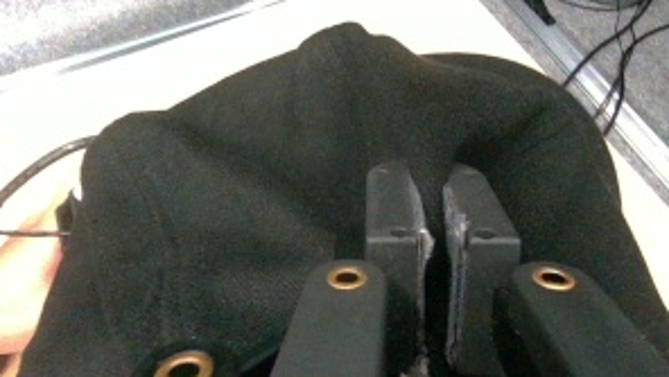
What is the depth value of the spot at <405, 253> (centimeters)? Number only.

8.0

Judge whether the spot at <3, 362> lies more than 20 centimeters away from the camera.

Yes

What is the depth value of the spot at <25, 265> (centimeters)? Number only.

32.6

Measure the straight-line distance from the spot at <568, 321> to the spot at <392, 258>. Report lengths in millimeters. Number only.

29

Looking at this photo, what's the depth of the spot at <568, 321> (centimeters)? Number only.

6.1

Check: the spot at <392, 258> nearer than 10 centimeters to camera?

Yes

